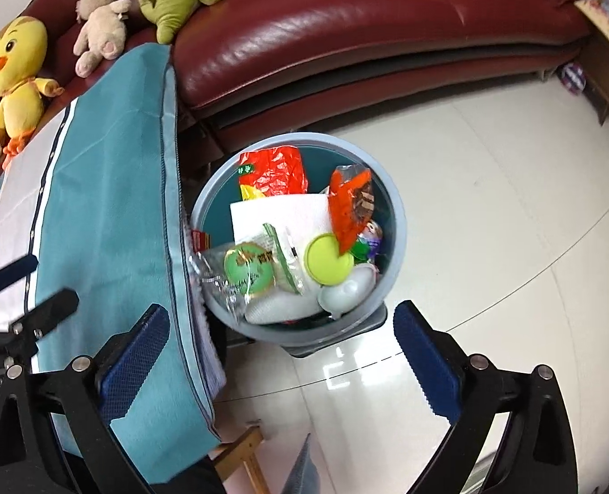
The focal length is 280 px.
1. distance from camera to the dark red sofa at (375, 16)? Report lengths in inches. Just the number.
17.0
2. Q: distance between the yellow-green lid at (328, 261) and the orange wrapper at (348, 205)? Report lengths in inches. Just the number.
2.9
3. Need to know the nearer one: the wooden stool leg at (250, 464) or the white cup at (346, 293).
white cup
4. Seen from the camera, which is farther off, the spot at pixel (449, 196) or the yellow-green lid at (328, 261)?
spot at pixel (449, 196)
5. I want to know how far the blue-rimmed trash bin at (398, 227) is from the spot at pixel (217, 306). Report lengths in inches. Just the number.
7.6
